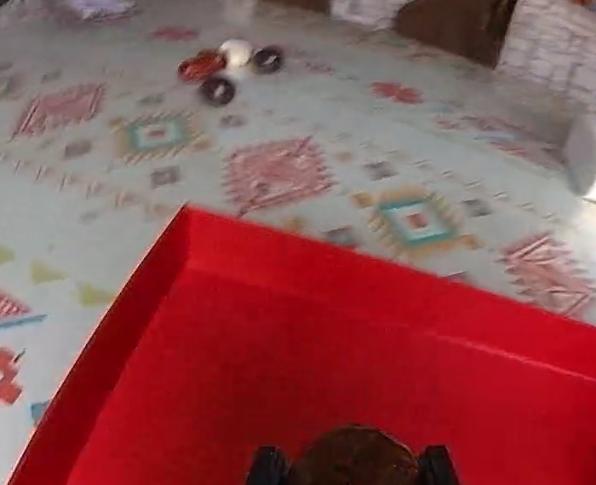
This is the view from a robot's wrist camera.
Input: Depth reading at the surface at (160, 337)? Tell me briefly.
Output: About 214 millimetres from the camera.
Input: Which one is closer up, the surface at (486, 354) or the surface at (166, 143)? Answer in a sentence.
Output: It's the surface at (486, 354).
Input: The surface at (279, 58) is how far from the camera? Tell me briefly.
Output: Around 461 millimetres.
